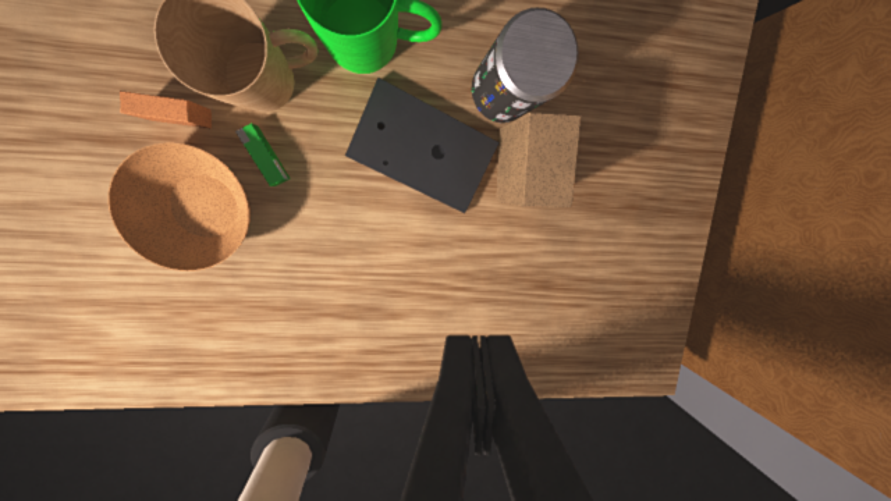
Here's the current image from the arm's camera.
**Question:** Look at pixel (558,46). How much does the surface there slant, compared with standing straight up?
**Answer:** 90°

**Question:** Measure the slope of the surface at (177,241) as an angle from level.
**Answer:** 47°

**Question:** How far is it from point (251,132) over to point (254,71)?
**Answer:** 6.4 cm

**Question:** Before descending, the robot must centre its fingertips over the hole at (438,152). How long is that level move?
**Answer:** 9.6 cm

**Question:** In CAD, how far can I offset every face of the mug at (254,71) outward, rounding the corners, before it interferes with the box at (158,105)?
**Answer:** 2.5 cm

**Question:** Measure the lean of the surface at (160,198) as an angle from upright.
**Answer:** 46°

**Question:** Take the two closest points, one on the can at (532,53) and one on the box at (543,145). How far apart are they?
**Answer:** 0.6 cm

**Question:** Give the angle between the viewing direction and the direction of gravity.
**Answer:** 13°

